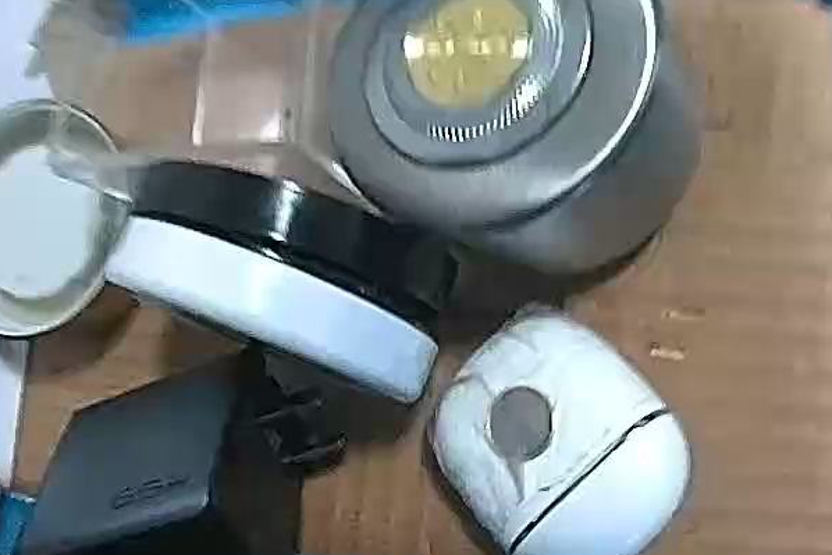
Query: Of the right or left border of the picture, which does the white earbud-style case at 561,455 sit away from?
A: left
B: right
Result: A
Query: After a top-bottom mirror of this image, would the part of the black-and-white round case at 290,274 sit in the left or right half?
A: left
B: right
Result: A
